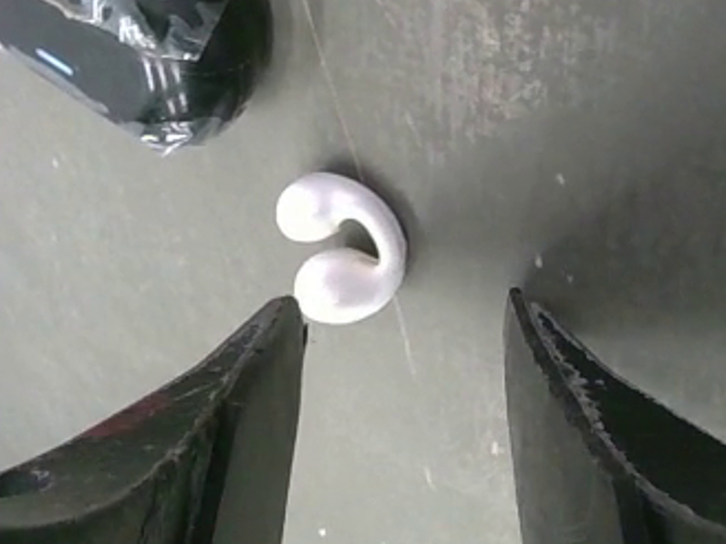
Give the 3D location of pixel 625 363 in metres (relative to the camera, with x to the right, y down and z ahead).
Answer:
(0.043, 0.015, 0.143)

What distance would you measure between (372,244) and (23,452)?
0.804 ft

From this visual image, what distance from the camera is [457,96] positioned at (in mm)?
137

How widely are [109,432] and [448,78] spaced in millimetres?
76

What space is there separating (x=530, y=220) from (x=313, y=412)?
0.089 m

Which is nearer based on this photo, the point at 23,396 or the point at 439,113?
the point at 439,113

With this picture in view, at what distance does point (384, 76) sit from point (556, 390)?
67 millimetres

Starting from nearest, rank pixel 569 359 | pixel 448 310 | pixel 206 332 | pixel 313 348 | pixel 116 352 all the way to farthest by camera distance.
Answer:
pixel 569 359, pixel 448 310, pixel 313 348, pixel 206 332, pixel 116 352

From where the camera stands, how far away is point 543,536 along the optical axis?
0.350 feet

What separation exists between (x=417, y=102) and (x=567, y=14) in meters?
0.033

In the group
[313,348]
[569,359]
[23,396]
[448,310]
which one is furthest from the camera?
[23,396]

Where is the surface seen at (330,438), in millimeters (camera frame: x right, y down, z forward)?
(-7, 39, 210)

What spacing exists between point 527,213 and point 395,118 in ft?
0.092

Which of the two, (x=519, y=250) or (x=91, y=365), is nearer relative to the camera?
(x=519, y=250)

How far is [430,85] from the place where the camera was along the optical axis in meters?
0.139

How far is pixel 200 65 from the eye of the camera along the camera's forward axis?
0.142 meters

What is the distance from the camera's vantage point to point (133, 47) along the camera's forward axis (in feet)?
0.465

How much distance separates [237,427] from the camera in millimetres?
96

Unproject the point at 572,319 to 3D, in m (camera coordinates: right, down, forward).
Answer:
(0.035, 0.008, 0.145)

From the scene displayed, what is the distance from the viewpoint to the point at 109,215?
0.730ft

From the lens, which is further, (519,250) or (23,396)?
(23,396)

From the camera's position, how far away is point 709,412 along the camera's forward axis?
0.137m

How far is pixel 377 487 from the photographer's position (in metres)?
0.208
